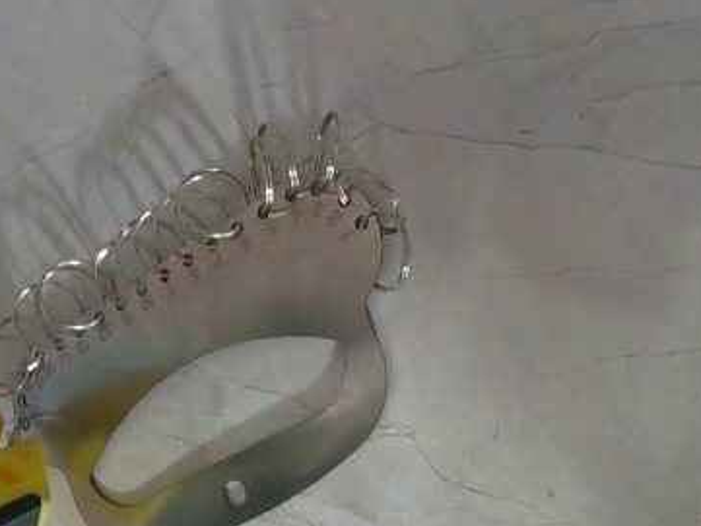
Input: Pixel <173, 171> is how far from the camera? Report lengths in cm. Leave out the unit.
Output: 25.2
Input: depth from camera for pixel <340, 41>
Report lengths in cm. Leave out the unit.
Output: 22.9
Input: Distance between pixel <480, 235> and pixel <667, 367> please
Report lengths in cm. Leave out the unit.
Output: 5.8
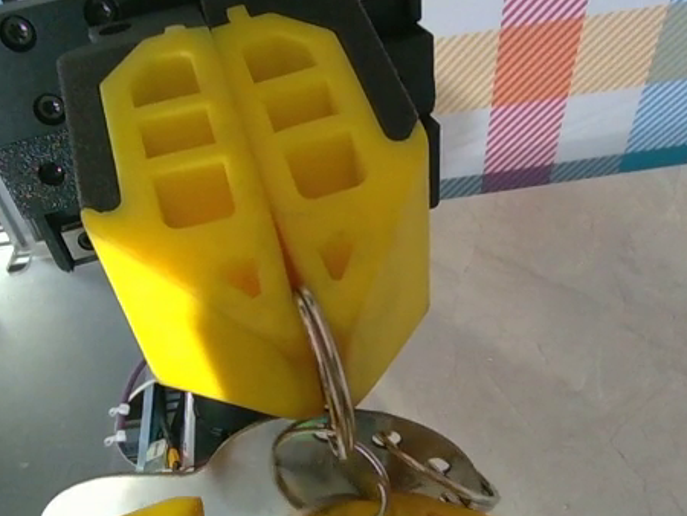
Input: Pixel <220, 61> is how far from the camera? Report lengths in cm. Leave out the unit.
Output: 9.7
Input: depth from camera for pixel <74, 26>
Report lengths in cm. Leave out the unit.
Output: 11.3
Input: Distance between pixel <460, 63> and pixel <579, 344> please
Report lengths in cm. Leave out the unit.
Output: 32.3
